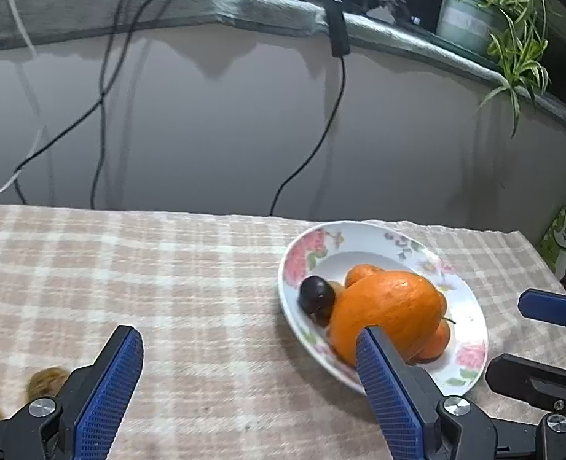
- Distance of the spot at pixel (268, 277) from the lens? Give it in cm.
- 30.9 cm.
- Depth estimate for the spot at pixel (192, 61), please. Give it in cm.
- 39.9 cm.
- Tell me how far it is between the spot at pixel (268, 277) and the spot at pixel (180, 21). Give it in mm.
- 288 mm.
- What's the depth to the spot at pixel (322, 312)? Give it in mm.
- 265 mm.
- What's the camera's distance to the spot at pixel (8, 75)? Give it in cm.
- 33.8 cm.
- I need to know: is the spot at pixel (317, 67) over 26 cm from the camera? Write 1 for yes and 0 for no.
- 1
